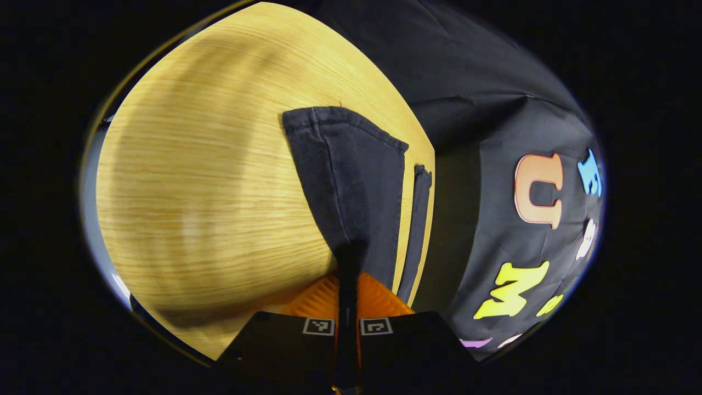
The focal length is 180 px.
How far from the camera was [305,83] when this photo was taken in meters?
0.098

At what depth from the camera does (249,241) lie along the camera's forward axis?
82 millimetres

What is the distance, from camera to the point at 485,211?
49.0 cm

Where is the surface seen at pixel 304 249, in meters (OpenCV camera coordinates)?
(-0.032, 0.039, 0.116)

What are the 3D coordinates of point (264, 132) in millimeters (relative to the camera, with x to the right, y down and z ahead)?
(-47, -43, 82)

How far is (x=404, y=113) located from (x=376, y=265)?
30.3cm

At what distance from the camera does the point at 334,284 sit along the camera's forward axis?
11.6 centimetres

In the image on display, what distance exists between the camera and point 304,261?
115 millimetres

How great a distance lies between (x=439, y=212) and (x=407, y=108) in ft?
1.531

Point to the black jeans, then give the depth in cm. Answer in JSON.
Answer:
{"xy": [351, 181], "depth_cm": 13.1}

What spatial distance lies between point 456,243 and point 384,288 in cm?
59.7

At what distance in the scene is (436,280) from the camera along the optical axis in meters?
0.570

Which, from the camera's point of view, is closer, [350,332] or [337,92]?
[350,332]

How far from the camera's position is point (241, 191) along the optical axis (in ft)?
0.251

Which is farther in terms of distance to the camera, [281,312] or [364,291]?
[364,291]

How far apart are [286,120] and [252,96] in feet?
0.093

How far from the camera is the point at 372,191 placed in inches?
6.76

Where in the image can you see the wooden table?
(192, 181)

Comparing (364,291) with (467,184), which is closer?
(364,291)
